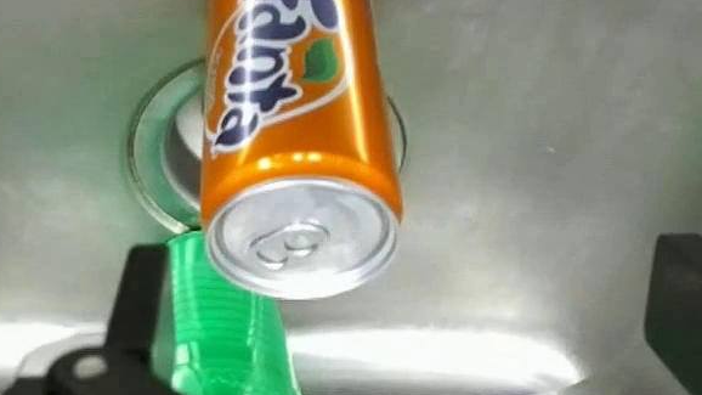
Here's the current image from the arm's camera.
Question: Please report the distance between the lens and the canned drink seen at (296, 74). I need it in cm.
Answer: It's 24.9 cm away.

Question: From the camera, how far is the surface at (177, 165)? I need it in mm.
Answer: Somewhere near 379 mm.

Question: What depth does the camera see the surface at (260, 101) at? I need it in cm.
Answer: Looks like 24.5 cm.

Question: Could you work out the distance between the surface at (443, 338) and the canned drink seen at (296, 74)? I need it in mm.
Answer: Looks like 223 mm.

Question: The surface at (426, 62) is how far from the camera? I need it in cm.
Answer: The surface at (426, 62) sits about 33.7 cm away.

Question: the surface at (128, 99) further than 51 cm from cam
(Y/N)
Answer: N.

